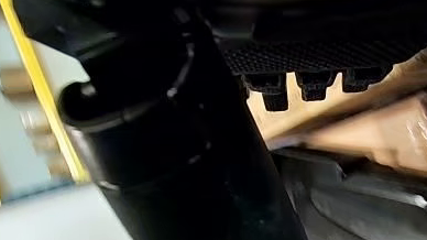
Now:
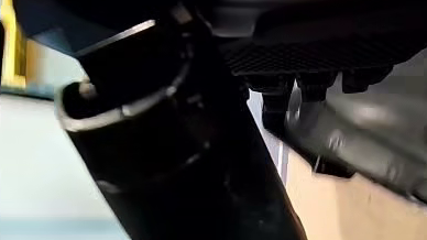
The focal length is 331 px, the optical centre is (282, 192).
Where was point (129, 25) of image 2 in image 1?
on the gripper
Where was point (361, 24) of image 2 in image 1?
on the gripper
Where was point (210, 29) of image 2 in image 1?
on the gripper
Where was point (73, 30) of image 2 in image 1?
on the gripper
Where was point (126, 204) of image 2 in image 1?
on the gripper
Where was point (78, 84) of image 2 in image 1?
on the gripper
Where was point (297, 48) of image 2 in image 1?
on the gripper
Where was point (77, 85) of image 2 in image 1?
on the gripper
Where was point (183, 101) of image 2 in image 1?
on the gripper
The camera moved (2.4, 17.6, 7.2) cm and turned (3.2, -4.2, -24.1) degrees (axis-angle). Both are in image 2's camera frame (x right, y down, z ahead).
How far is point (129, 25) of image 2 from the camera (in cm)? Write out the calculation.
In image 1: it moves with the camera, so can't triangulate
Depth by eye ≈ 5.3 cm
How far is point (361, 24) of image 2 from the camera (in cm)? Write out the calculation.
In image 1: it moves with the camera, so can't triangulate
Depth by eye ≈ 6.0 cm
